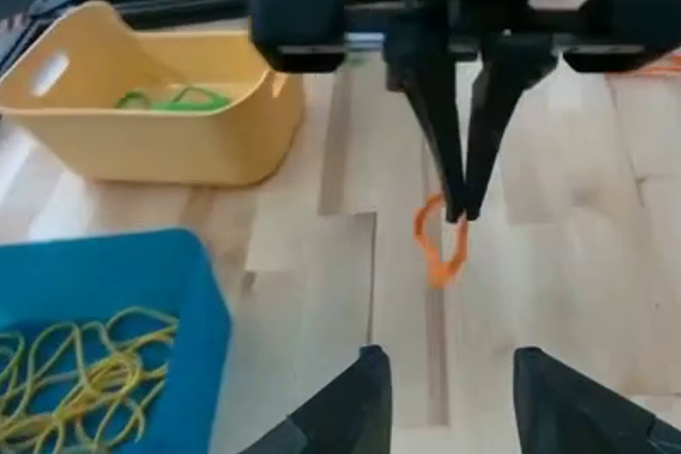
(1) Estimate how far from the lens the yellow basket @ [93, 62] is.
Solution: 0.457 m
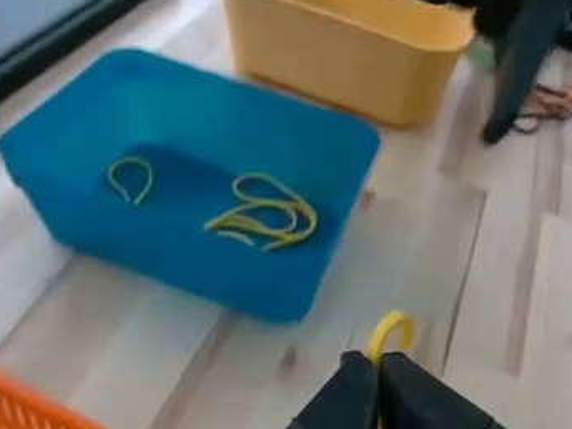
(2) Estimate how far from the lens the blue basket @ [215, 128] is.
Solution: 0.365 m
